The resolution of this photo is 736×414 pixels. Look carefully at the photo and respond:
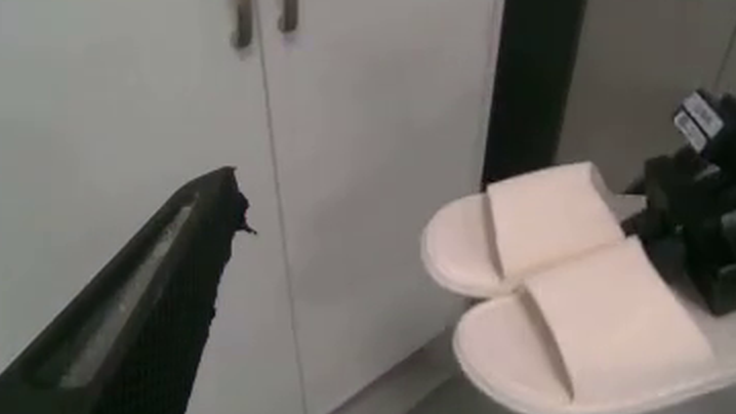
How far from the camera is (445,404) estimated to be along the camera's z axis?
0.920 metres

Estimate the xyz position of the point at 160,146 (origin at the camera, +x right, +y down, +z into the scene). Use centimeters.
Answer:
(-12.0, -3.6, 40.9)

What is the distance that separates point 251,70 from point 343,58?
7.6cm

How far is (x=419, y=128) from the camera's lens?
1.865 ft

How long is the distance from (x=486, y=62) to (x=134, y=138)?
319 millimetres

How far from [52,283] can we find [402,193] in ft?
0.962

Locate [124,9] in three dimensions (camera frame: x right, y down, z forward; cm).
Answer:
(-12.3, -10.1, 35.6)

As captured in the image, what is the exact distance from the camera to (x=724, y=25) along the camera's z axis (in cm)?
107.5

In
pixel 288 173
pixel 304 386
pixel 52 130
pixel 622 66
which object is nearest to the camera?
pixel 52 130

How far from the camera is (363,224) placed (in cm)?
58.1

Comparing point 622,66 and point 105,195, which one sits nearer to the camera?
point 105,195

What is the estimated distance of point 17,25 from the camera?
1.067ft

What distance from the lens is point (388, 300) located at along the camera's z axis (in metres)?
0.675

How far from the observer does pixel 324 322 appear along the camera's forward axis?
614 mm

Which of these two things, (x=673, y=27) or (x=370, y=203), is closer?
(x=370, y=203)

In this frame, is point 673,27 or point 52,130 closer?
point 52,130

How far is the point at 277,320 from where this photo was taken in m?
0.575

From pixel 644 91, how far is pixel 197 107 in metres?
0.791

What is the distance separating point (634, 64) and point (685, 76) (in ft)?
0.722

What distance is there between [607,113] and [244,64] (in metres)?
0.662

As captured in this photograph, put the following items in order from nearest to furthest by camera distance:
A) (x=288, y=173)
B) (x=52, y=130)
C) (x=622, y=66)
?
(x=52, y=130), (x=288, y=173), (x=622, y=66)

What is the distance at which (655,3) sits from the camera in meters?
0.869

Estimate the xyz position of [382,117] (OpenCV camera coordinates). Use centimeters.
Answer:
(1.2, -7.1, 53.3)
